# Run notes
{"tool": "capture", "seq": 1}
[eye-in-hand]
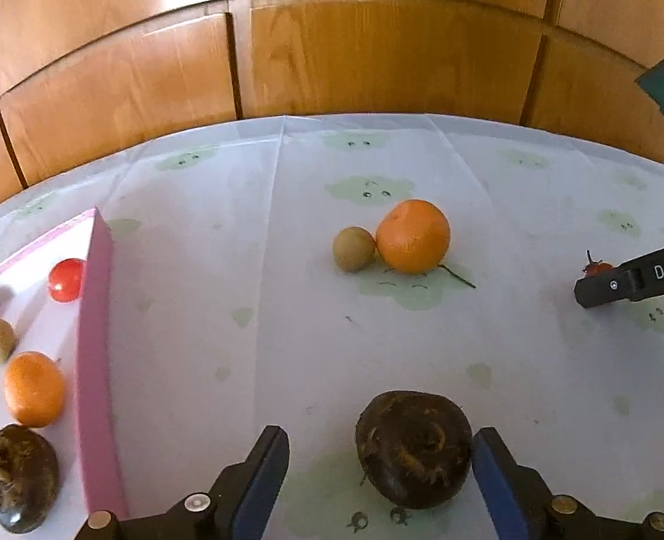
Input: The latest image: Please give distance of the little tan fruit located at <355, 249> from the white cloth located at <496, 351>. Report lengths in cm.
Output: 9.0
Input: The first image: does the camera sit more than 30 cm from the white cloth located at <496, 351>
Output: No.
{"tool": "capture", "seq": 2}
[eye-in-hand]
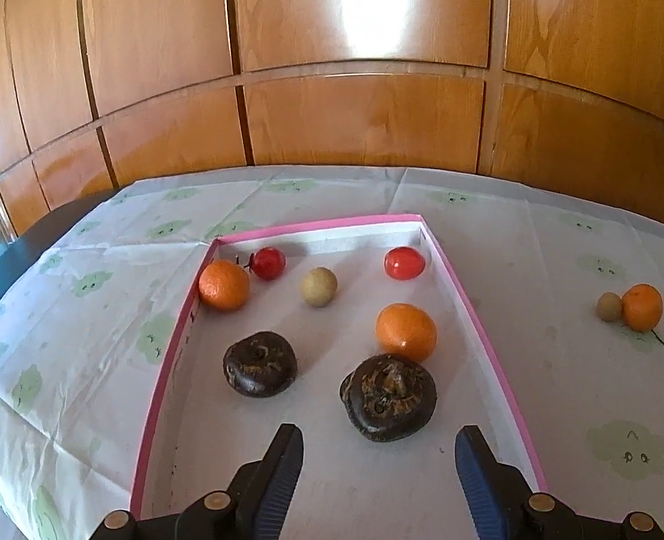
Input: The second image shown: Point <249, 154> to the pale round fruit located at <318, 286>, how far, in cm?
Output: 42.3
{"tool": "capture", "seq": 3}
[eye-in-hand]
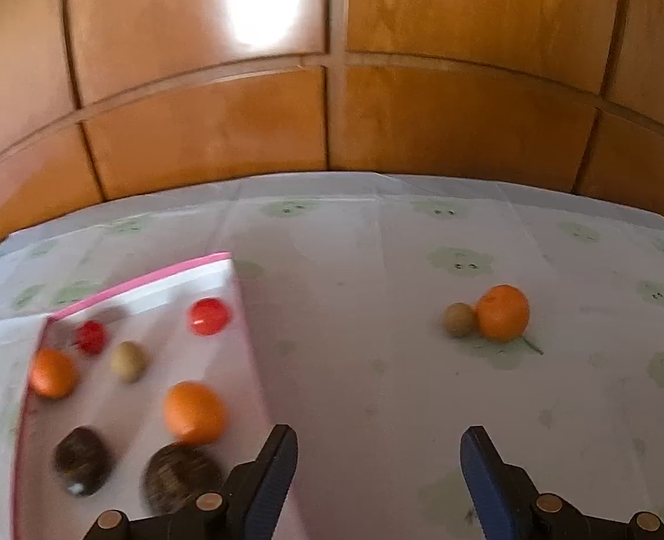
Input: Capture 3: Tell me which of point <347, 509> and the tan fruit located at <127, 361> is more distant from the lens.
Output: tan fruit located at <127, 361>
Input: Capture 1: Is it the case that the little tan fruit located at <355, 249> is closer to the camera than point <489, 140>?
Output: Yes.
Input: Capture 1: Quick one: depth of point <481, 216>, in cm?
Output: 24.1
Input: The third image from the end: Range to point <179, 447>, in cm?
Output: 12.3
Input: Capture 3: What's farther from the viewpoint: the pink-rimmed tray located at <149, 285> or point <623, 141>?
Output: point <623, 141>
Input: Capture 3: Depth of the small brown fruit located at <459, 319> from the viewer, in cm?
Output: 23.5
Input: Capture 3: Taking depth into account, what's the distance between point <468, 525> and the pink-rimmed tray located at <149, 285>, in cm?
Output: 28.0
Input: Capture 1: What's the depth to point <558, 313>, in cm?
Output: 17.3
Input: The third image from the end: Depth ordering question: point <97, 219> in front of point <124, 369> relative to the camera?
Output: No.
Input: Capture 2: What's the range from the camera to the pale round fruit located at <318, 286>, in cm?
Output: 24.7
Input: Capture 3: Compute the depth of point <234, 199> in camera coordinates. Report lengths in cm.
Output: 41.2
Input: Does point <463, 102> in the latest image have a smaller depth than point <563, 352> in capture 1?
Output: No.
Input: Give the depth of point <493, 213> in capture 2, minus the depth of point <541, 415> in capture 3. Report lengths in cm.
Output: 18.5
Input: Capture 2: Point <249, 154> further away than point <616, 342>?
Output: Yes.
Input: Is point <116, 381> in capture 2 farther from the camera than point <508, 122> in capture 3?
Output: No.
